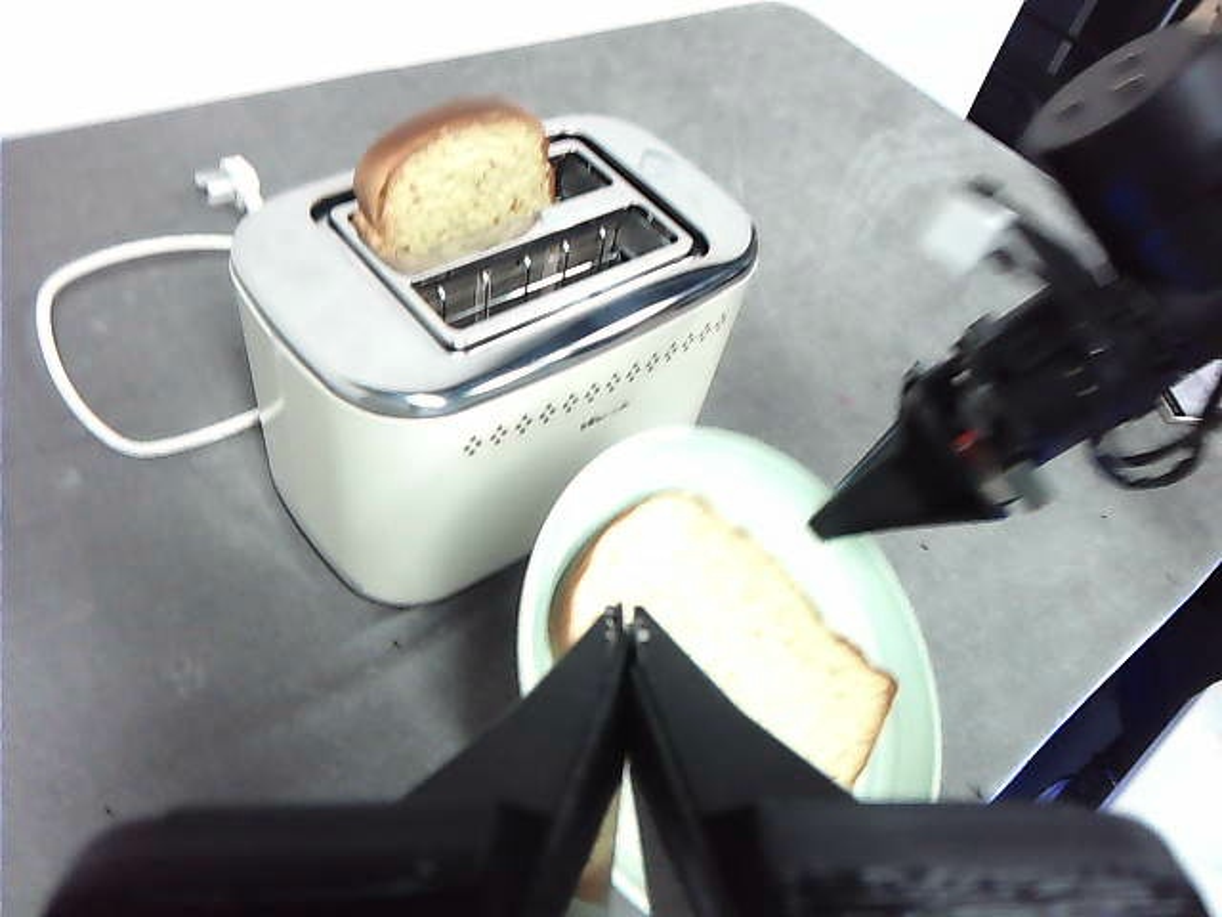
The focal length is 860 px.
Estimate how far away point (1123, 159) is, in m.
0.269
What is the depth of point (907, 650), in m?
0.393
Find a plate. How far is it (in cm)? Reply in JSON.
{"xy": [753, 482], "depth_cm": 41.3}
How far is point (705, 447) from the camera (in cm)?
40.9
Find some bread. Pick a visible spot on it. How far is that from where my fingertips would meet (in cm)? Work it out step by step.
Where the fingertips would meet: pixel (624, 634), depth ≈ 13.3 cm
Bread: pixel (455, 182), depth ≈ 41.2 cm
Forward = object depth - fingertip depth = 41.2 - 13.3 = 27.9 cm
Right of the fingertips ≈ -8.1 cm
Down from the fingertips ≈ -15.9 cm
Distance = √(forward² + right² + down²) = √(27.9² + (-8.1)² + (-15.9)²) = 33.1 cm
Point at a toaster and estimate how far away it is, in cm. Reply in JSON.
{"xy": [434, 402], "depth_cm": 35.1}
